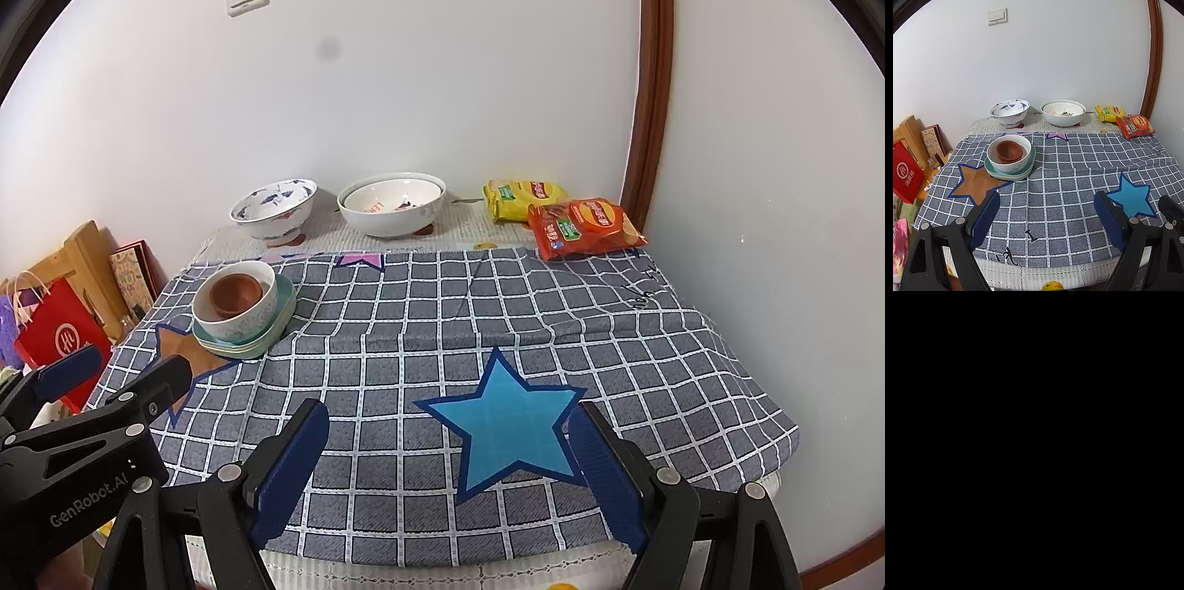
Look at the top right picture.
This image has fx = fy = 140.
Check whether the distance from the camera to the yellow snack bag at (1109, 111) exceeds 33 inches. No
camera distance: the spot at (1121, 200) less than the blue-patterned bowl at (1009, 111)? Yes
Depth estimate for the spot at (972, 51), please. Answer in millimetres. 481 millimetres
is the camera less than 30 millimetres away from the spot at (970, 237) No
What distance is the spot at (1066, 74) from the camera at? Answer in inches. 22.8 inches
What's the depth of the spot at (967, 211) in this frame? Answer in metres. 0.287 metres
